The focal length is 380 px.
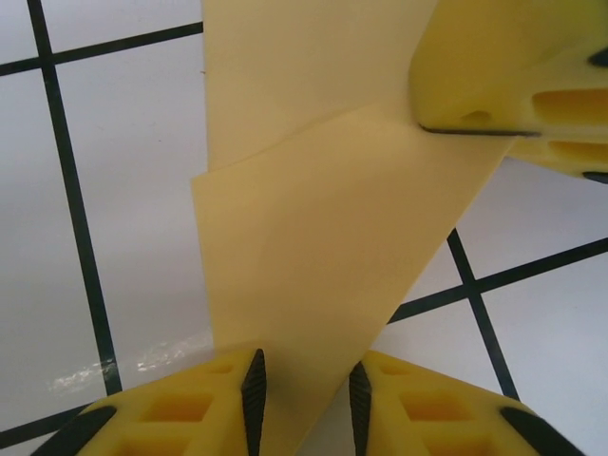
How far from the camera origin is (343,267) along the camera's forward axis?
10.4cm

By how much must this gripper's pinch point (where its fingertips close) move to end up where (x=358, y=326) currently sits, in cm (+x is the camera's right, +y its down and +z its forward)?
(1.4, -0.8, 0.7)

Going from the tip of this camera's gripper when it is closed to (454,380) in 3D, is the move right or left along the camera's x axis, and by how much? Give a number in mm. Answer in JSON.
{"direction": "right", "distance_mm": 28}

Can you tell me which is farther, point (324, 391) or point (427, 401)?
point (324, 391)

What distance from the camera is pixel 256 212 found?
106 mm

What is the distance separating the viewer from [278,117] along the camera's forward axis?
11.1 cm

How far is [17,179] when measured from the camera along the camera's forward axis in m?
0.104

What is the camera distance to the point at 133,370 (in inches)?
3.81

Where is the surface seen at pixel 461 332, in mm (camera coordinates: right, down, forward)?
(44, 28, 104)

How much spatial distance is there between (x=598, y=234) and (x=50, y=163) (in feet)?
0.531

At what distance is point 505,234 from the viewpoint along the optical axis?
4.34 inches

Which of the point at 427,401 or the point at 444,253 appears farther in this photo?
the point at 444,253

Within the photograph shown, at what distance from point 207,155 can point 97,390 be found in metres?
0.069

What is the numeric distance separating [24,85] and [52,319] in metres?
0.069

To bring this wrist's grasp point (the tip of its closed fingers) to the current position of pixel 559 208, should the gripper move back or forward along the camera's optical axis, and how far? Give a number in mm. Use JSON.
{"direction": "forward", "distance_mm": 19}

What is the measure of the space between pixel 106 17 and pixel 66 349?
0.098 meters

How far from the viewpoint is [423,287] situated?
10.6 cm

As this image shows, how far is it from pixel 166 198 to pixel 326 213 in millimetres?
45

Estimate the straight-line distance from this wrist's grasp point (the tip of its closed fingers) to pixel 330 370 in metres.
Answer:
0.008

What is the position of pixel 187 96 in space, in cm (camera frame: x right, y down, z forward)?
(-3.4, -4.0, 11.2)

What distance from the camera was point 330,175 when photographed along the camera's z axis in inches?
4.24

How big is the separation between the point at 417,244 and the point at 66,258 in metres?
0.097

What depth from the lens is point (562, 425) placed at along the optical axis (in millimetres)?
101

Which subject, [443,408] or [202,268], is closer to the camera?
[443,408]

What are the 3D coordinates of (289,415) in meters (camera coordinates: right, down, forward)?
(-0.003, 0.048, 0.097)
